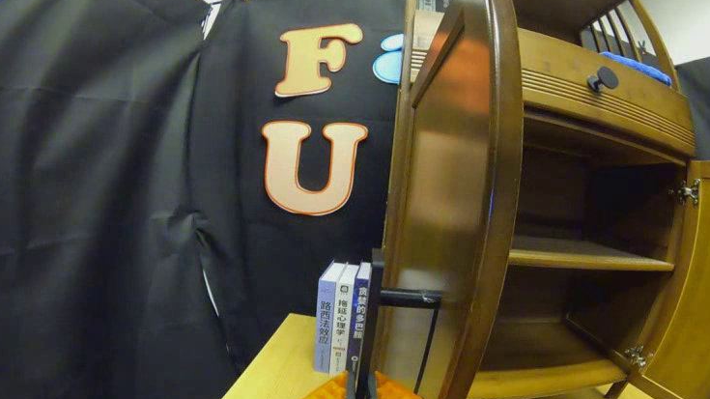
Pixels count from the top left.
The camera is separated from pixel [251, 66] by 0.917 m.
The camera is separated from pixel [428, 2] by 0.534 m.
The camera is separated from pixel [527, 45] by 0.336 m.
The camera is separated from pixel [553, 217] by 0.677 m.
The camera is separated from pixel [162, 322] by 0.727 m.
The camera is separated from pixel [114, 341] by 0.569 m.
